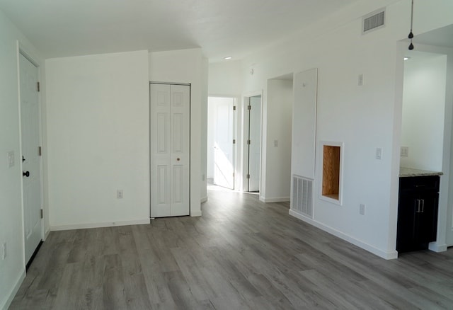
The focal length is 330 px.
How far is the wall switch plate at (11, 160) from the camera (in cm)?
268.4
